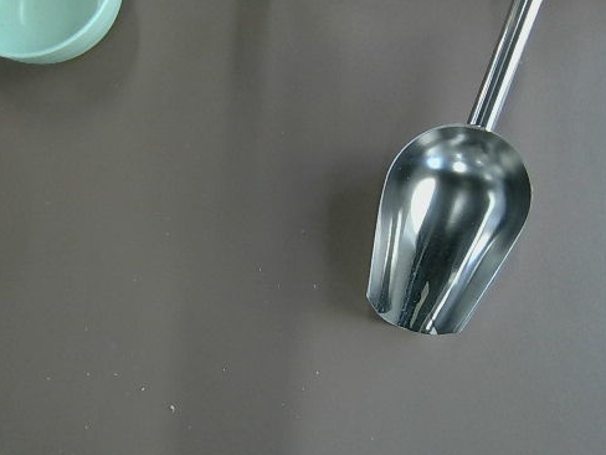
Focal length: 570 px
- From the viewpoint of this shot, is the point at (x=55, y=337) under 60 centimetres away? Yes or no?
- Yes.
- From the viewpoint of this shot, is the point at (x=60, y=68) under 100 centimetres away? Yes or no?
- Yes.
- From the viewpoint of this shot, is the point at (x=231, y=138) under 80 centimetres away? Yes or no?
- Yes.
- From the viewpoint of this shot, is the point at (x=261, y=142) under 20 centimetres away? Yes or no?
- No.
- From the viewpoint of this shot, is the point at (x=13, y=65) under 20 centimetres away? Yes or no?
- No.
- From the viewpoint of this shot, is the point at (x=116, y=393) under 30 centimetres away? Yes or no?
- No.
